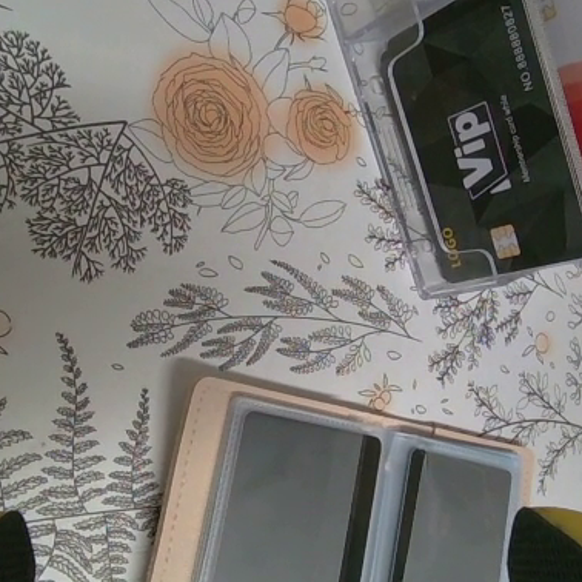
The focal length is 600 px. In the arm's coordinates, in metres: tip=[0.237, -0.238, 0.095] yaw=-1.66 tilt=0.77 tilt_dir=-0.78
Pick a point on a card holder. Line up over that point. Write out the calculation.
Card holder: at (291, 578)
Spot straight below the gripper: (109, 475)
Gap right in the picture ≈ 0.054 m
Gap up in the picture ≈ -0.033 m
Picture right, in the arm's axes = (cos(yaw), sin(yaw)) = (cos(-1.66), sin(-1.66)) = (-0.089, -0.996)
Picture up, in the arm's axes = (-sin(yaw), cos(yaw)) = (0.996, -0.089)
Move = gap right * picture right + gap up * picture up = 0.054 * (-0.089, -0.996) + (-0.033) * (0.996, -0.089) = (-0.038, -0.051) m
Target = tip + move = (0.237, -0.238) + (-0.038, -0.051) = (0.199, -0.289) m
Distance to move = sqrt((-0.038)^2 + (-0.051)^2) = 0.064 m
Lined up before moving (within 0.02 m)? 0.064 >= 0.02, so no
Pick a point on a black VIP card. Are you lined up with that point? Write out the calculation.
Black VIP card: at (493, 147)
Spot straight below the gripper: (109, 475)
Gap right in the picture ≈ 0.117 m
Gap up in the picture ≈ 0.103 m
Picture right, in the arm's axes = (cos(yaw), sin(yaw)) = (cos(-1.66), sin(-1.66)) = (-0.089, -0.996)
Picture up, in the arm's axes = (-sin(yaw), cos(yaw)) = (0.996, -0.089)
Move = gap right * picture right + gap up * picture up = 0.117 * (-0.089, -0.996) + 0.103 * (0.996, -0.089) = (0.092, -0.126) m
Target = tip + move = (0.237, -0.238) + (0.092, -0.126) = (0.329, -0.364) m
Distance to move = sqrt(0.092^2 + (-0.126)^2) = 0.156 m
Lined up (within 0.02 m)? 0.156 >= 0.02, so no
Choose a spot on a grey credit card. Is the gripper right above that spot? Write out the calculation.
Grey credit card: at (448, 559)
Spot straight below the gripper: (109, 475)
Gap right in the picture ≈ 0.119 m
Gap up in the picture ≈ -0.038 m
Picture right, in the arm's axes = (cos(yaw), sin(yaw)) = (cos(-1.66), sin(-1.66)) = (-0.089, -0.996)
Picture up, in the arm's axes = (-sin(yaw), cos(yaw)) = (0.996, -0.089)
Move = gap right * picture right + gap up * picture up = 0.119 * (-0.089, -0.996) + (-0.038) * (0.996, -0.089) = (-0.048, -0.115) m
Target = tip + move = (0.237, -0.238) + (-0.048, -0.115) = (0.189, -0.353) m
Distance to move = sqrt((-0.048)^2 + (-0.115)^2) = 0.125 m
Lined up (within 0.02 m)? 0.125 >= 0.02, so no
